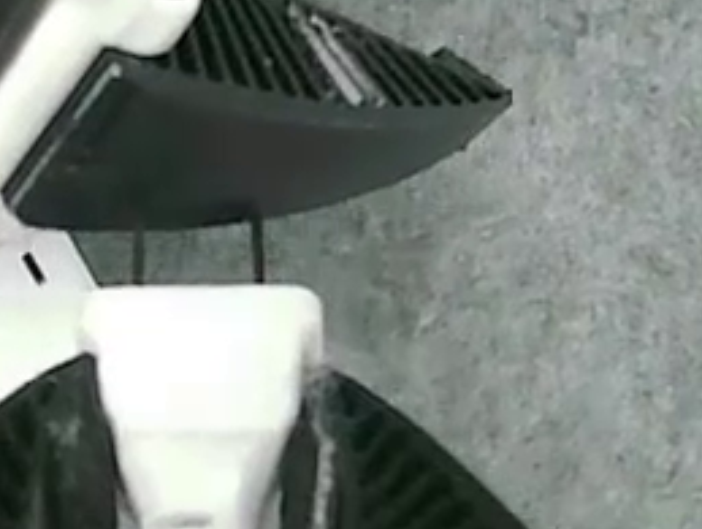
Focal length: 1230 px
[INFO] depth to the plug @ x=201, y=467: 12.1 centimetres.
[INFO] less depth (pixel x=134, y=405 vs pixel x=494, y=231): Pixel x=134, y=405.
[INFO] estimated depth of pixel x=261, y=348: 12.4 centimetres.
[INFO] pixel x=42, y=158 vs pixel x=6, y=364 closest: Pixel x=42, y=158.
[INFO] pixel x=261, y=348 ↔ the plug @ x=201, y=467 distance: 1.3 centimetres.
